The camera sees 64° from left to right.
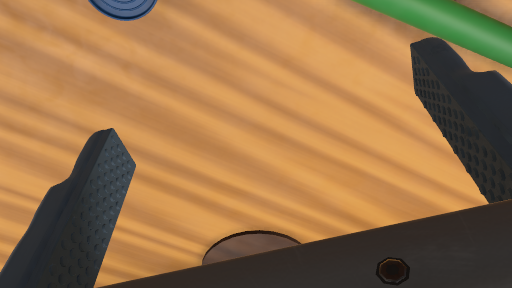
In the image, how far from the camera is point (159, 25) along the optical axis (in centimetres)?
43.0

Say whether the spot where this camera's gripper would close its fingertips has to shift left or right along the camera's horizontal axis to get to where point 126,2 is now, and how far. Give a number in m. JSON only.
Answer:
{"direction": "left", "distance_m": 0.105}

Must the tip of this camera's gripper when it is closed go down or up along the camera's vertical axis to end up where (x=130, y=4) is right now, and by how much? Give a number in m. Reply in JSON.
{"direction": "up", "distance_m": 0.099}

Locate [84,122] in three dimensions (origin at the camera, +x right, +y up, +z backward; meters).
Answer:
(-0.207, 0.026, -0.498)

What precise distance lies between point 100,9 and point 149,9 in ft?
0.13

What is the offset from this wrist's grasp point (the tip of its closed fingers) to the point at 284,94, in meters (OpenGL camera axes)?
(0.031, 0.045, -0.325)

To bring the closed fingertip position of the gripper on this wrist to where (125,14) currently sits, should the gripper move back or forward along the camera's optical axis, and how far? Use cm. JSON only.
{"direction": "forward", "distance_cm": 18.2}

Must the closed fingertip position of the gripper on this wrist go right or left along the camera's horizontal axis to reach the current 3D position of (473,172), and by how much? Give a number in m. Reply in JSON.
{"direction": "right", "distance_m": 0.054}

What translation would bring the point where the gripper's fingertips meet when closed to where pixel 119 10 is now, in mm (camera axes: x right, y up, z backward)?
(-112, 95, -180)

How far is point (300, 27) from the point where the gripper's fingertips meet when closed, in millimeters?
303

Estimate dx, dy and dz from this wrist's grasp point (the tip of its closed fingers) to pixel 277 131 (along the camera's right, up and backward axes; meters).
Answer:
(0.025, 0.003, -0.356)

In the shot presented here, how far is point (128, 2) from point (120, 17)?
1.4 centimetres

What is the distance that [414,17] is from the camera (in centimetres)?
39.3

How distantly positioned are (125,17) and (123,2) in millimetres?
12

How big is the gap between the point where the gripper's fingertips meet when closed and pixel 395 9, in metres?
0.29

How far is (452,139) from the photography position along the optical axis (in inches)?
4.70

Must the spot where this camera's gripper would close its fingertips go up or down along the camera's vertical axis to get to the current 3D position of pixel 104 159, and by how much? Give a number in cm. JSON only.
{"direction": "down", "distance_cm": 1.8}

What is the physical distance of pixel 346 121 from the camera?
0.50 m

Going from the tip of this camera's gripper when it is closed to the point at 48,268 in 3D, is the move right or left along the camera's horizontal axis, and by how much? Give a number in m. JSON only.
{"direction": "left", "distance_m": 0.055}

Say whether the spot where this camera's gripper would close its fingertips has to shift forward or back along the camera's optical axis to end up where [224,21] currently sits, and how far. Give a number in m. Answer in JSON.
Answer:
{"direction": "forward", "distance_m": 0.274}
